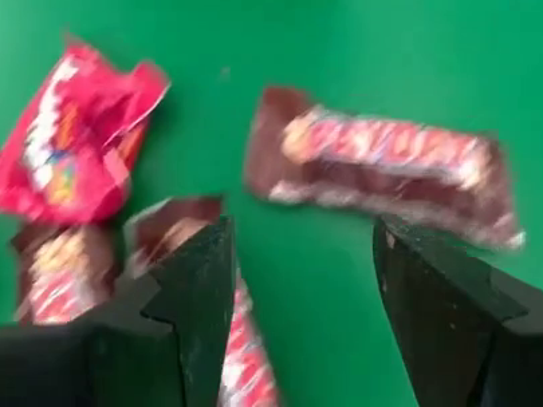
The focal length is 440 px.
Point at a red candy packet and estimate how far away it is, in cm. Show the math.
Location: (55, 181)
Edge pixels: (34, 221), (123, 73)
Apparent span = √((123 − 34)² + (221 − 73)²) = 173 px
Real span ≈ 6.4 cm
Depth = focal length × real span / apparent span = 440 × 6.4 / 173 = 16.3 cm
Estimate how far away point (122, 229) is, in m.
0.17
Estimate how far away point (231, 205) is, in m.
0.17
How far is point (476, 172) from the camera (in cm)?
14.7
